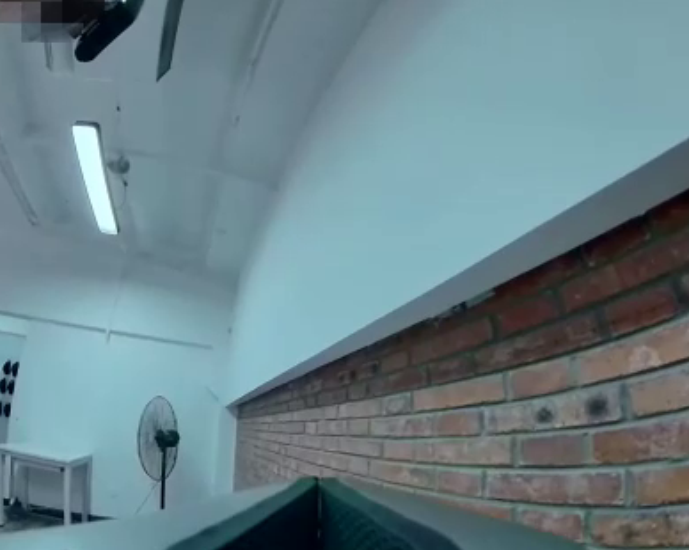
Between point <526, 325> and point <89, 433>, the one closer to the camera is point <526, 325>.
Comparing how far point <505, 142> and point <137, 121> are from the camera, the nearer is point <505, 142>.
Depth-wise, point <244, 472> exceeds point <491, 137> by 1.309 metres.
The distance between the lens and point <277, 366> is 1.078 metres.
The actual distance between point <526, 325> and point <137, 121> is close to 2.582 metres.
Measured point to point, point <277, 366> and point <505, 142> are 1.060 metres apart.
